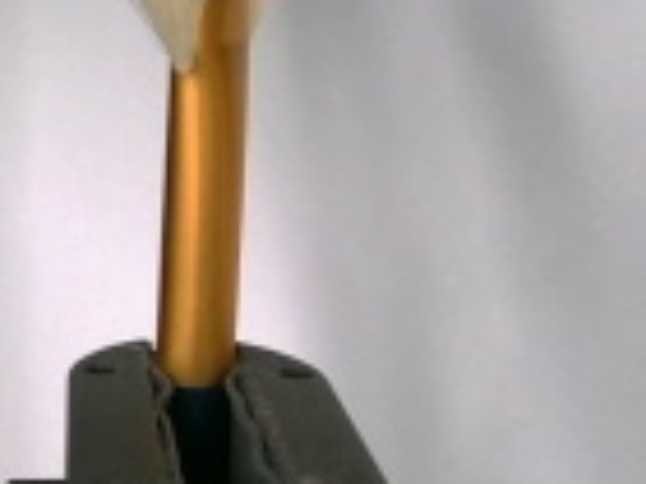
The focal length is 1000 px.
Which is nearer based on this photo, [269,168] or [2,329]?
[2,329]

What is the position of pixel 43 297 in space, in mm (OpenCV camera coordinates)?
(-59, 11, 205)

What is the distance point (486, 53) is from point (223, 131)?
162mm

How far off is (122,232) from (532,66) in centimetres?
9.8

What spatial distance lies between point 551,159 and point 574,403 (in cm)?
5.5

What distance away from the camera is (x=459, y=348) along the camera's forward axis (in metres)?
0.207

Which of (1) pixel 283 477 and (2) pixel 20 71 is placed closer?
(1) pixel 283 477

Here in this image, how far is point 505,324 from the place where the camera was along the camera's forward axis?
21.1 centimetres

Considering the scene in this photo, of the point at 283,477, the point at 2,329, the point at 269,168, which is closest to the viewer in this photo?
the point at 283,477

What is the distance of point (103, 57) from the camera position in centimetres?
23.7

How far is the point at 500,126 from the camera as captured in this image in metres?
0.235

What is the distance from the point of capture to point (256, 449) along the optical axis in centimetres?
8.3

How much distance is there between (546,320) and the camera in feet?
0.695

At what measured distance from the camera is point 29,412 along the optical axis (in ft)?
0.631

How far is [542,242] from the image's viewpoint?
221 millimetres

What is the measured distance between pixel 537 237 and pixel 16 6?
0.132 meters

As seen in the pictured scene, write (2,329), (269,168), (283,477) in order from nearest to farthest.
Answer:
1. (283,477)
2. (2,329)
3. (269,168)

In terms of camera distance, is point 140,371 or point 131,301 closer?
point 140,371

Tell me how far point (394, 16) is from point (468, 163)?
43 mm

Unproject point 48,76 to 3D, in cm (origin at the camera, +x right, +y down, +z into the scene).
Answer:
(-6.5, -4.0, 23.4)

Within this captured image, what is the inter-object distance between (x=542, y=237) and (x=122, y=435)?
0.152 m

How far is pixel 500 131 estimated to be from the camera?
0.234 m

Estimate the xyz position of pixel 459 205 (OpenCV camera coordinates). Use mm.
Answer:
(27, -7, 224)
